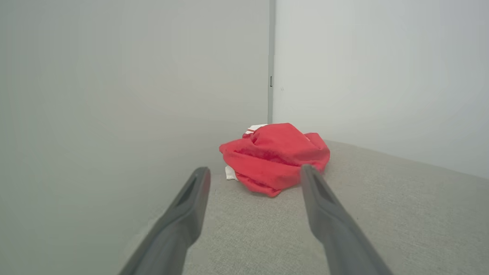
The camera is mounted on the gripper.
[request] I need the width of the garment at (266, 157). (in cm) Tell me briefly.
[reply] From the image, the width of the garment at (266, 157) is estimated at 12 centimeters.
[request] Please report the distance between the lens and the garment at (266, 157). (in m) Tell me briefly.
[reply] Measured from the camera, the garment at (266, 157) is 0.38 meters away.
